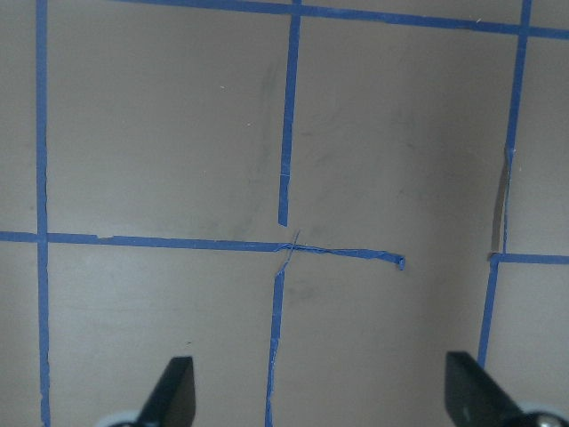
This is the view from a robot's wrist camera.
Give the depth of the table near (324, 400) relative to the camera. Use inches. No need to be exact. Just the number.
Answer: 19
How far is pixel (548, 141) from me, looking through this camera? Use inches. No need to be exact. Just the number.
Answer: 18
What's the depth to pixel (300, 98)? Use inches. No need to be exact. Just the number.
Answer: 17
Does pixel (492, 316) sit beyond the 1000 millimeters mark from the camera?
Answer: No.
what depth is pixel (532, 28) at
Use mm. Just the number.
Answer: 427
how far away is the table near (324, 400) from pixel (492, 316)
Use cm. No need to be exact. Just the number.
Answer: 22
